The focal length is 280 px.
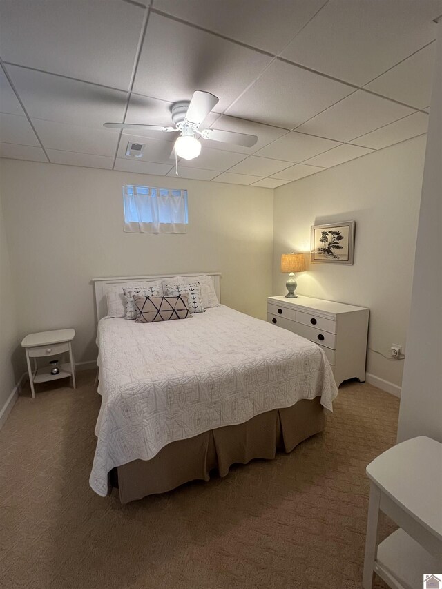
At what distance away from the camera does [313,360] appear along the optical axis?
2.02m

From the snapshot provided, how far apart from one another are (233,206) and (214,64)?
2591 mm

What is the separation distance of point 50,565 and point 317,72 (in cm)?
287

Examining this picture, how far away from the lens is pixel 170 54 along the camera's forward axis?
1.39m

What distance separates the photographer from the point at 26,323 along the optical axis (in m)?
3.15

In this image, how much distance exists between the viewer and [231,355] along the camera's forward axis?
6.31 ft

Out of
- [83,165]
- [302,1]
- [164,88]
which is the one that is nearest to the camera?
[302,1]

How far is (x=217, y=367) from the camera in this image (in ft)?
5.73

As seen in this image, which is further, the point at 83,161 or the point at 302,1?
the point at 83,161

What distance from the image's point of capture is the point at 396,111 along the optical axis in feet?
6.47

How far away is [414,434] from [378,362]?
172 cm

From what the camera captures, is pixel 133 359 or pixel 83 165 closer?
pixel 133 359

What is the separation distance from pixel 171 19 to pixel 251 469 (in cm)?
250

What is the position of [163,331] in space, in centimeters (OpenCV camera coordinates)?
(-53, 34, 254)

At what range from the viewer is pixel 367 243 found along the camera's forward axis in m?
2.95

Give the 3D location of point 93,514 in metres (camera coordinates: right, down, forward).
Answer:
(-0.72, 1.24, 1.56)

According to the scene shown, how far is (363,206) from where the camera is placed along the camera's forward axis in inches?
116

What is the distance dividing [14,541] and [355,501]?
1860 millimetres

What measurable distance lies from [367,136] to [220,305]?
233 cm

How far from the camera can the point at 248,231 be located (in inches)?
166

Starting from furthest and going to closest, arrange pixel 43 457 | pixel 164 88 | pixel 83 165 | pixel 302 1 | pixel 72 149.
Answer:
pixel 83 165 > pixel 72 149 > pixel 43 457 > pixel 164 88 > pixel 302 1

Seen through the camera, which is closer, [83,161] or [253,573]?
[253,573]

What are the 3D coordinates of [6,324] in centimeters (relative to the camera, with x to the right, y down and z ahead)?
(-213, 30, 274)
